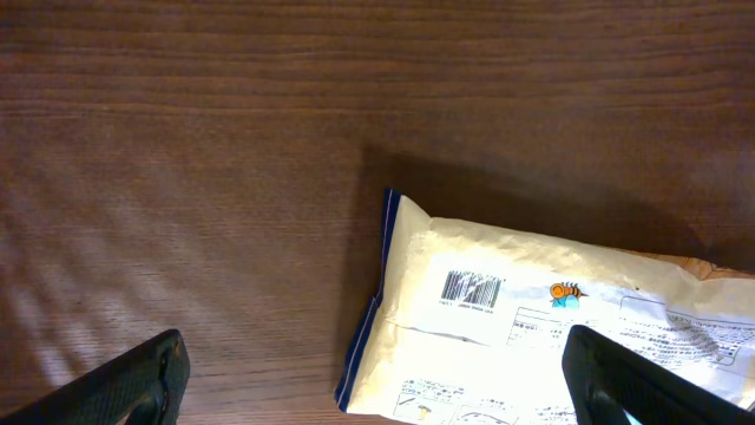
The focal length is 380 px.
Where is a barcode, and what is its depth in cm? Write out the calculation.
Position in the image: (470, 287)
Edge pixels: (445, 283), (497, 292)
Apparent size = sqrt((497 - 445)**2 + (292 - 283)**2) = 53 px
Physical size ~ 2.5 cm
Depth = focal length * physical size / apparent size = 380 * 2.5 / 53 = 17.9 cm
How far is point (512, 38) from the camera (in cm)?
17.3
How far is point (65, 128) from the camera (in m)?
0.177
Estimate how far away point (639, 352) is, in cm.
18.5
